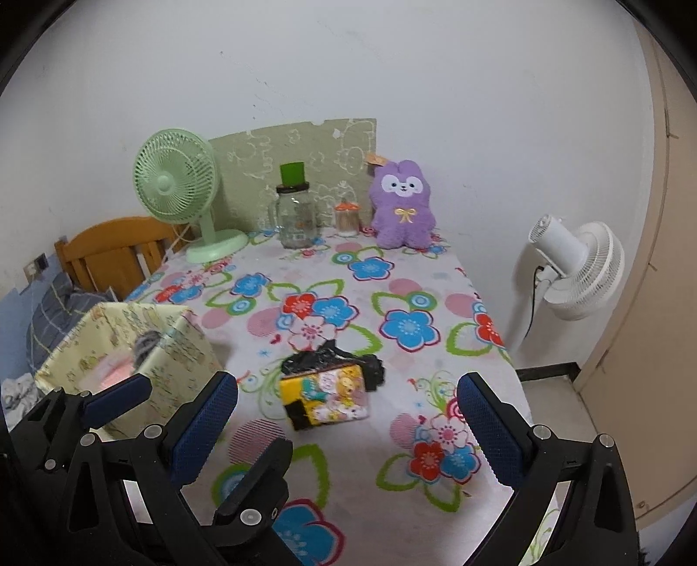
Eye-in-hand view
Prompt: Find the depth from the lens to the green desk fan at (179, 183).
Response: 416mm or so.

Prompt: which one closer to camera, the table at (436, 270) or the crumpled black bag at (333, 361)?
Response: The crumpled black bag, I think.

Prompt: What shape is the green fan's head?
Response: Round

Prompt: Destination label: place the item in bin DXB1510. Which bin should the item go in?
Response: The item should go in bin DXB1510.

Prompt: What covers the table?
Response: A floral tablecloth

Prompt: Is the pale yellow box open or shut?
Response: The pale yellow box is open at the top.

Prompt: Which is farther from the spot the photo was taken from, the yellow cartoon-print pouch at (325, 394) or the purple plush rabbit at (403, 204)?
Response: The purple plush rabbit is the more distant one.

